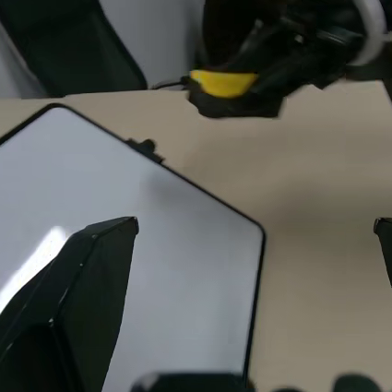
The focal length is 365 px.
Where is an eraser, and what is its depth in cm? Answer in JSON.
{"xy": [221, 83], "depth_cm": 24.2}
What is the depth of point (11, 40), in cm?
83.2
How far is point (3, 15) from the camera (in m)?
0.811
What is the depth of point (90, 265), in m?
0.070
